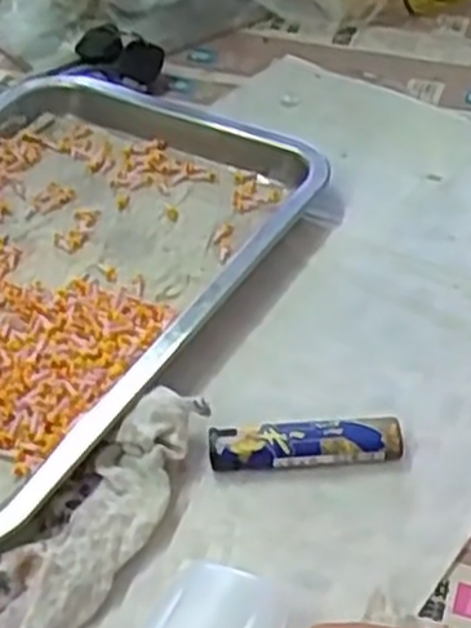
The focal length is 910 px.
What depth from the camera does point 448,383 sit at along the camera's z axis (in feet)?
1.35

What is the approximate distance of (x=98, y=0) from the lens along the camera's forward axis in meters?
0.66

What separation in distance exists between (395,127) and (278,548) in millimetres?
313

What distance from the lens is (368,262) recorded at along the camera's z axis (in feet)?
1.56

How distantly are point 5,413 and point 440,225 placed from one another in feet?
0.81

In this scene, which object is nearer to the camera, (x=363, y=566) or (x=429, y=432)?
(x=363, y=566)

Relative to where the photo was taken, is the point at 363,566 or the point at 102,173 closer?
the point at 363,566

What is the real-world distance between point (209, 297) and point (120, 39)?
260 millimetres

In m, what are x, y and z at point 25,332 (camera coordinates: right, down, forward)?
(-0.098, 0.009, 0.439)

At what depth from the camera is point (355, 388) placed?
1.359 ft

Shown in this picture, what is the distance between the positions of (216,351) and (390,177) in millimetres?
168

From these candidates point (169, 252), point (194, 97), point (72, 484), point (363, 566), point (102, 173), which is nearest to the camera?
point (363, 566)

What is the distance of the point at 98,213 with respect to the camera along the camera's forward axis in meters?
0.51

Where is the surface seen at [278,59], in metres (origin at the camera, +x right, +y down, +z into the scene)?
(0.030, -0.171, 0.640)

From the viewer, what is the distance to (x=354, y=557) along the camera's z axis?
0.34 meters

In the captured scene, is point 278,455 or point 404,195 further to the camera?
point 404,195

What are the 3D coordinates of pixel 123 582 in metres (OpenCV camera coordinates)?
(-0.042, 0.101, 0.340)

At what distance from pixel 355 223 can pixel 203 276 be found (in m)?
0.09

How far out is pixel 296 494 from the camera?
1.204 ft

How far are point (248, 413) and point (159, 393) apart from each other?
4.4cm

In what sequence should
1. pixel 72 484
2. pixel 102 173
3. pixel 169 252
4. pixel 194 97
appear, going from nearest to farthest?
pixel 72 484, pixel 169 252, pixel 102 173, pixel 194 97

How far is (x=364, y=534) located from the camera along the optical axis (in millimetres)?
351

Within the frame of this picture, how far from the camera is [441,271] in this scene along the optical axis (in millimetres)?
463
